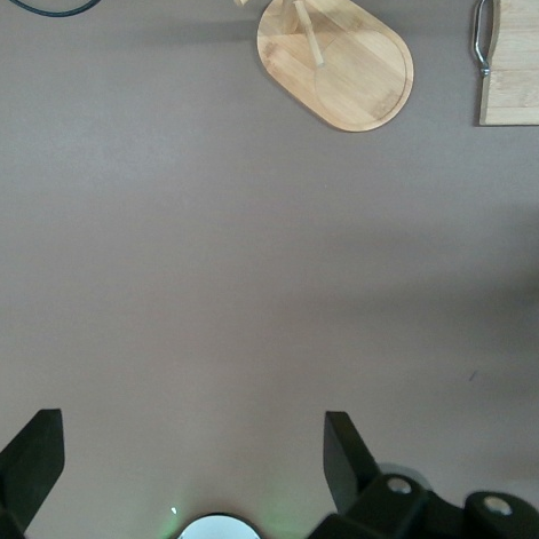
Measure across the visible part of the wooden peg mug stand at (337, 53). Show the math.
Real size ≈ 13.6 cm
Endpoints: (301, 102), (368, 13)
Apparent size = √((368 − 301)² + (102 − 13)²) = 111 px
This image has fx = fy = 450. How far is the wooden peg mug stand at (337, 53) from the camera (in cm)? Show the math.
Depth = focal length × real size ÷ apparent size = 450 × 13.6 ÷ 111 = 55.1 cm
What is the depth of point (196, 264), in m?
0.648
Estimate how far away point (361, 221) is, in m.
0.623
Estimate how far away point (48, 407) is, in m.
0.705
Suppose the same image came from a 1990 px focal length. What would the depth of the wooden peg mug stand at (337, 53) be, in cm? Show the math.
Depth = focal length × real size ÷ apparent size = 1990 × 13.6 ÷ 111 = 243.8 cm
